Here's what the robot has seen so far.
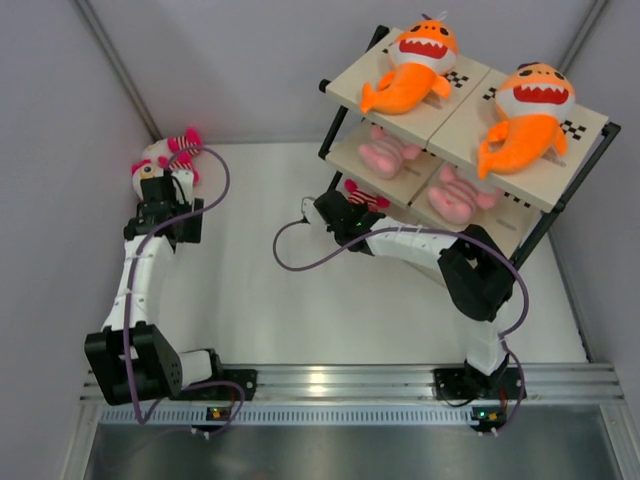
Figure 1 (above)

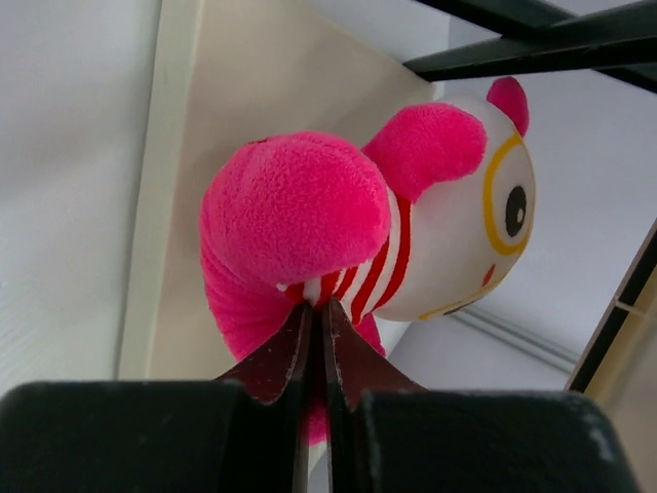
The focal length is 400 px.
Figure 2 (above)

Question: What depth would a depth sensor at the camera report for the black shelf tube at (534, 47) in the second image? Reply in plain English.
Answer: The distance between the camera and the black shelf tube at (534, 47) in the second image comes out to 173 mm.

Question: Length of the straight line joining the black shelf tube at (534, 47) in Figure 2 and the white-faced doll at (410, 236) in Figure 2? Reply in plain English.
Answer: The estimated distance from the white-faced doll at (410, 236) in Figure 2 to the black shelf tube at (534, 47) in Figure 2 is 101 mm.

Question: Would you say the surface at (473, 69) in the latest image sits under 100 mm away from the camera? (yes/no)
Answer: No

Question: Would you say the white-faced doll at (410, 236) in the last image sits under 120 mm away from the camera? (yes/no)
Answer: No

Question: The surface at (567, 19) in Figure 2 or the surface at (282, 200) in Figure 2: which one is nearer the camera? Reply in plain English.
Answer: From the camera's viewpoint, the closer of the surface at (567, 19) in Figure 2 and the surface at (282, 200) in Figure 2 is the surface at (282, 200) in Figure 2.

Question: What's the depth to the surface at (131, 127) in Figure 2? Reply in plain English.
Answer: The surface at (131, 127) in Figure 2 has a depth from the camera of 165 mm.

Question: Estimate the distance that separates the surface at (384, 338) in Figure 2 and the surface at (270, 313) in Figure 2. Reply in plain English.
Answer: In the real scene, the surface at (384, 338) in Figure 2 and the surface at (270, 313) in Figure 2 are separated by 497 mm, point to point.

